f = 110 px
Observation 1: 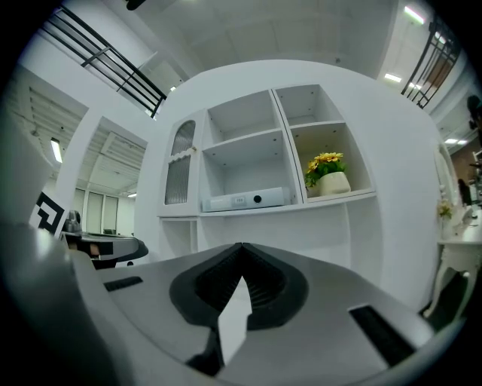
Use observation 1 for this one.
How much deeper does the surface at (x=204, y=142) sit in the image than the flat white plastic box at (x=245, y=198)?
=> Approx. 7 inches.
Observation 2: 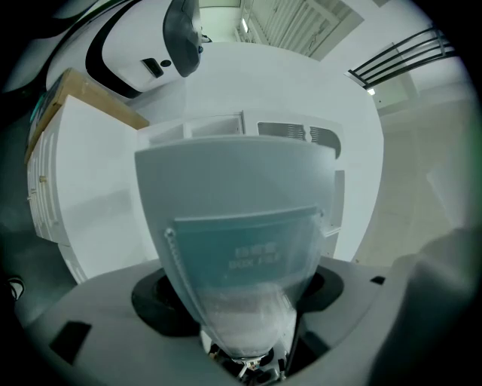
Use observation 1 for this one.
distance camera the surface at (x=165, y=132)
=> Approx. 50 inches.
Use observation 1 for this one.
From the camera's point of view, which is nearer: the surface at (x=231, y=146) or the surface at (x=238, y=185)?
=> The surface at (x=231, y=146).
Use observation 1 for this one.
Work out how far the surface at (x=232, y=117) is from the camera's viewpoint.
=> Approx. 28 inches.
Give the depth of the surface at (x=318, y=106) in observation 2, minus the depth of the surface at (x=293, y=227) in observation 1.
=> 6 inches.
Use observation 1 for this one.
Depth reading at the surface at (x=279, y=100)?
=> Approx. 19 inches.
